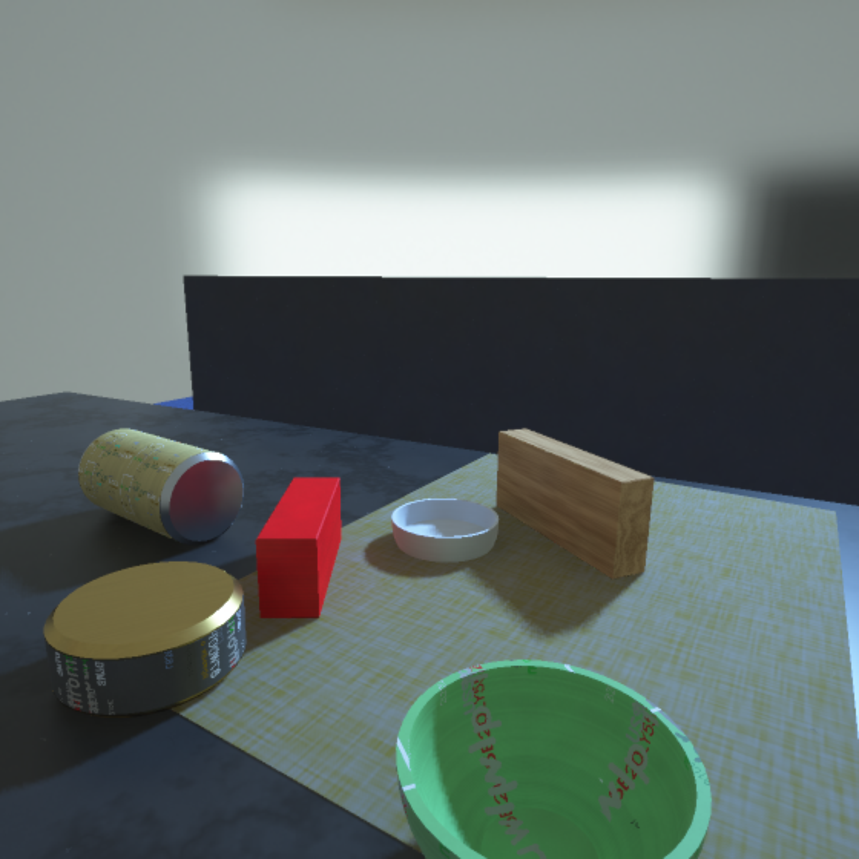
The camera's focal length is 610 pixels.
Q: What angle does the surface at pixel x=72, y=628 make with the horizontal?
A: 0 deg
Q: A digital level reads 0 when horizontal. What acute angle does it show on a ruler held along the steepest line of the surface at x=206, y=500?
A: 90 deg
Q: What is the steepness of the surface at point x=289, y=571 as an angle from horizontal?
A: 90 deg
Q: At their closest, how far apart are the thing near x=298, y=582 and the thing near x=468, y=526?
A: 37 mm
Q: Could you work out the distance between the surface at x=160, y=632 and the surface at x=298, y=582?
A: 84 mm
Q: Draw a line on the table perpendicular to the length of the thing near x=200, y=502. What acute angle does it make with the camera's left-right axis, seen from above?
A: 54 deg
